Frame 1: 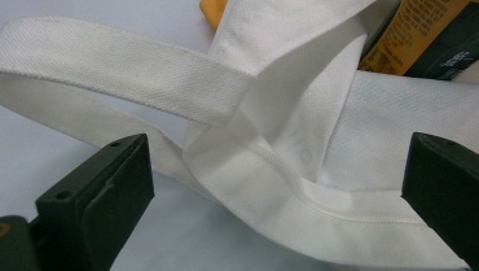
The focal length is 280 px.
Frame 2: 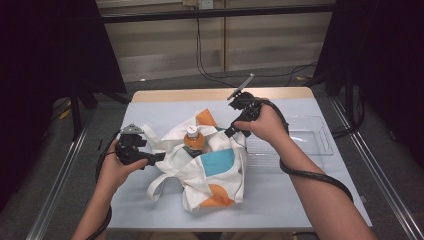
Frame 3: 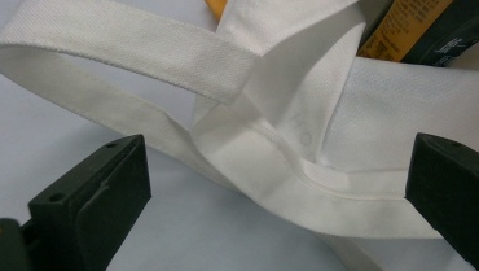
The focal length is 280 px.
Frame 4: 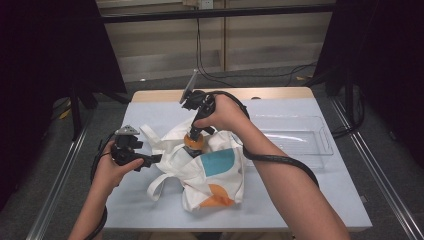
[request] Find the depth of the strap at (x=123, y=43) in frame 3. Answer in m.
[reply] 0.099 metres
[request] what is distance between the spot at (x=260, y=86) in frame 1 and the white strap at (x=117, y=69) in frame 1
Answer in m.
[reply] 0.073 metres
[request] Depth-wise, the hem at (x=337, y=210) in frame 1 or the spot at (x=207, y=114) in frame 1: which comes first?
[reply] the spot at (x=207, y=114) in frame 1
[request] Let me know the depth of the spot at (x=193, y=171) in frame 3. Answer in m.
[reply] 0.180 metres
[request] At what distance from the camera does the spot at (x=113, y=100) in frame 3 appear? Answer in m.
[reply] 0.167 metres
